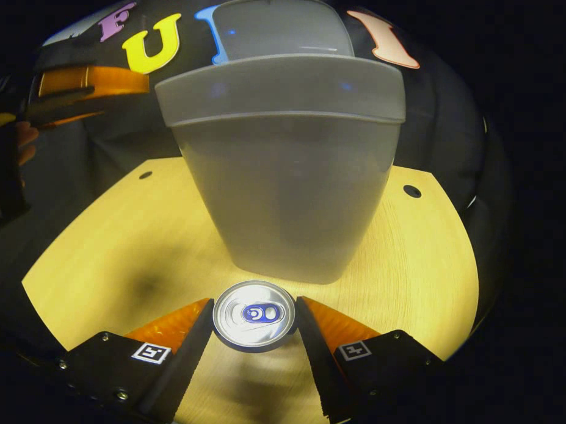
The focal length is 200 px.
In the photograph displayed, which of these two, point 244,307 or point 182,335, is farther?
point 244,307

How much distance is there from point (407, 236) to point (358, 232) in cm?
24.5

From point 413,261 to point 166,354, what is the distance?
0.388 metres

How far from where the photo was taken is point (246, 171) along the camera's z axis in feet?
0.510

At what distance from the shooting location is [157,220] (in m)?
0.413

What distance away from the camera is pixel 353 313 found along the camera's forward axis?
0.233 meters

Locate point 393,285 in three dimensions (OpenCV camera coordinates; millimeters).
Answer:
(187, 131, 266)

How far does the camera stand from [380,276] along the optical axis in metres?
0.283

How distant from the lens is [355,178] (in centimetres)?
14.4

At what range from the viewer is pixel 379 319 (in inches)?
8.66

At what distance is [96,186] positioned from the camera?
2.544ft

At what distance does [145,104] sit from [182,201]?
56.6cm

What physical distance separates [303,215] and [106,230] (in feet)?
1.783

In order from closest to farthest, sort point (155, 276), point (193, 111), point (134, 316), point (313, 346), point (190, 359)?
point (190, 359)
point (313, 346)
point (193, 111)
point (134, 316)
point (155, 276)

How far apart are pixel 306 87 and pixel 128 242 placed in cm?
47.9

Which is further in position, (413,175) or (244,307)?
(413,175)

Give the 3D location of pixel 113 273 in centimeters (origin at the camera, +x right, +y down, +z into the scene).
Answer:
(-34.8, 14.4, 27.6)

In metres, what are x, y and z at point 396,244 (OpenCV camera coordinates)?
(0.226, 0.069, 0.336)

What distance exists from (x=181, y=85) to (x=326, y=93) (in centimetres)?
10.5

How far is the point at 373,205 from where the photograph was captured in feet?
0.562

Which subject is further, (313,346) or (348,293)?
(348,293)

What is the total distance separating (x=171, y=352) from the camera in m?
0.060

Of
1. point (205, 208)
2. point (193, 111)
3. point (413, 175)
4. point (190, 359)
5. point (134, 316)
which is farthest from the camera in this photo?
point (413, 175)
